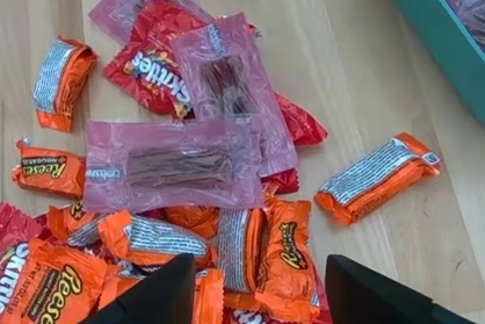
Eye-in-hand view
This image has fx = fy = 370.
In the camera's view, which way would the orange candy wrapper at [402, 163] need to slide to line up with the pink wrapper at [159, 164]: left or right?
Left.
Which direction, left or right from the camera's perspective, does the orange candy wrapper at [402, 163] travel if someone pushes it directly away from the pink wrapper at [159, 164]?
Right.
